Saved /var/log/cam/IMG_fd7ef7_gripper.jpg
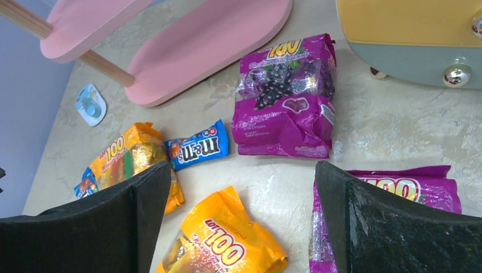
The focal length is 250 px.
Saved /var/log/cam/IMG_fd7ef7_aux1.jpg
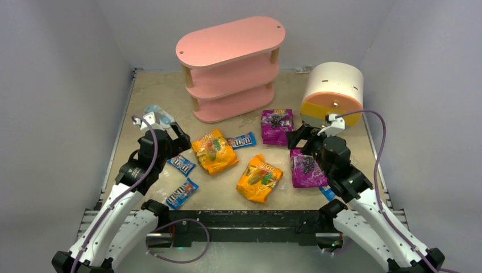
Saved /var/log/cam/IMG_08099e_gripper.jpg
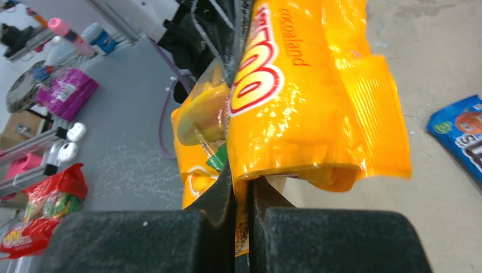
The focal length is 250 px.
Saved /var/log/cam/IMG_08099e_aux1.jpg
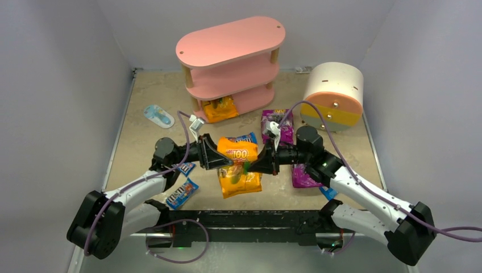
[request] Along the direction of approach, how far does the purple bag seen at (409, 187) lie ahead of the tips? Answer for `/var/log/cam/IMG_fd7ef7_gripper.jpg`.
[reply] 3.0 centimetres
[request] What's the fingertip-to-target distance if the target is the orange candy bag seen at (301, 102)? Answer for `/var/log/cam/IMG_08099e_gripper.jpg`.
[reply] 6.7 centimetres
